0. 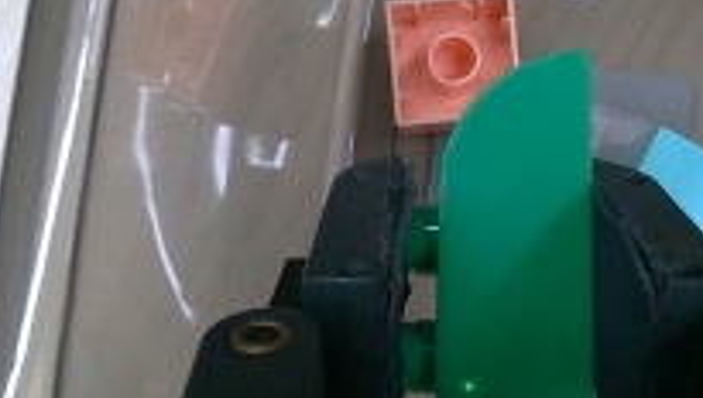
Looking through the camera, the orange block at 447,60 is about 19 centimetres away.
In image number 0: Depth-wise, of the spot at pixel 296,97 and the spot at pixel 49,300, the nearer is the spot at pixel 49,300.
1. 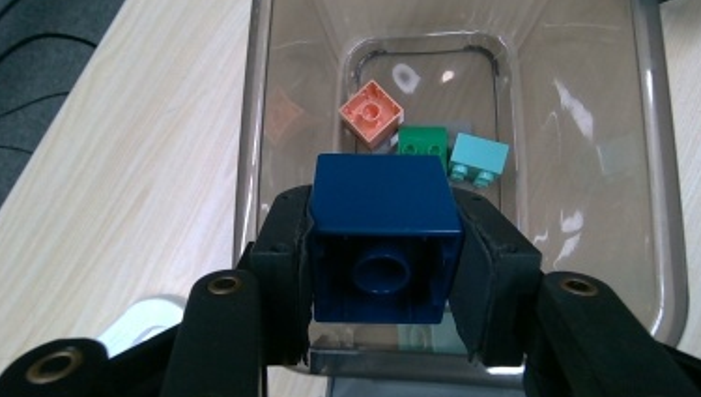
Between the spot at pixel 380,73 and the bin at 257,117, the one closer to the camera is the bin at 257,117.
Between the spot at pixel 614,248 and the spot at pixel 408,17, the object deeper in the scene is the spot at pixel 408,17.
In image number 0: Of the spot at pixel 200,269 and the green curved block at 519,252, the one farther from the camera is the spot at pixel 200,269.
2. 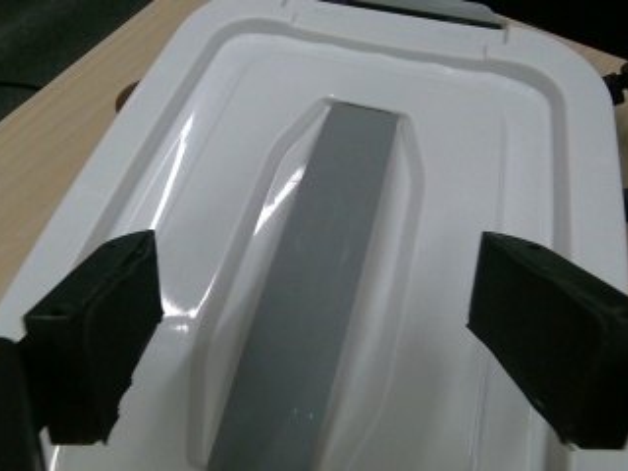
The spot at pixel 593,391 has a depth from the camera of 7 centimetres.
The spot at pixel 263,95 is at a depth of 17 centimetres.
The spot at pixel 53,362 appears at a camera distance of 6 centimetres.
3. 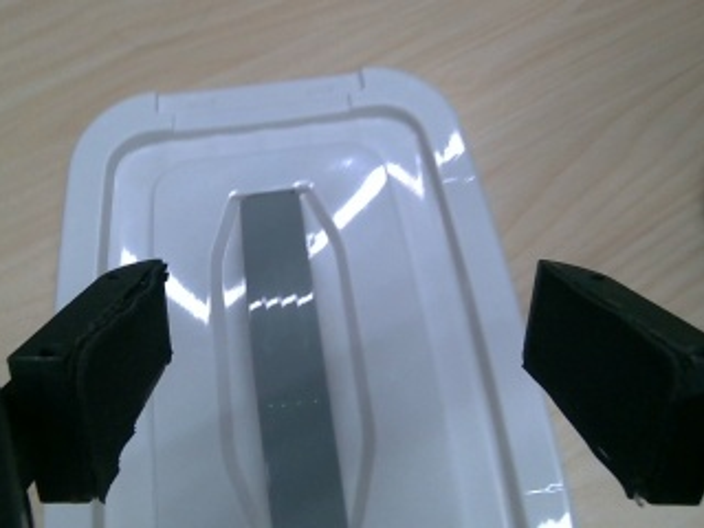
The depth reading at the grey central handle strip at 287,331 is 16 centimetres.
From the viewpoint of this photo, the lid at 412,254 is 19 centimetres away.
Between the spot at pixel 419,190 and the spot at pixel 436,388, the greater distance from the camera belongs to the spot at pixel 419,190.
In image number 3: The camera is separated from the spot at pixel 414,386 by 17 centimetres.
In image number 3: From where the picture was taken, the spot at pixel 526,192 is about 21 centimetres away.
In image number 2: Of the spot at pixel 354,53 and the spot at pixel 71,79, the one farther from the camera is the spot at pixel 71,79.
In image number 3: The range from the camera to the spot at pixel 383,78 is 21 centimetres.
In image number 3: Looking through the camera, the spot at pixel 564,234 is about 21 centimetres away.
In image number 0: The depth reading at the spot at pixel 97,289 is 22 centimetres.
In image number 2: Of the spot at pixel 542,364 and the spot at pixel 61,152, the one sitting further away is the spot at pixel 61,152.
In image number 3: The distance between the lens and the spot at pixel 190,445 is 16 centimetres.
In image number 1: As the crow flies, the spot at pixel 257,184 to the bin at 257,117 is 3 centimetres.
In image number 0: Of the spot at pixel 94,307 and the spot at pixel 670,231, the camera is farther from the spot at pixel 94,307.
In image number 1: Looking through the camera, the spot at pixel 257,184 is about 17 centimetres away.
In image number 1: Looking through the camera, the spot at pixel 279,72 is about 19 centimetres away.
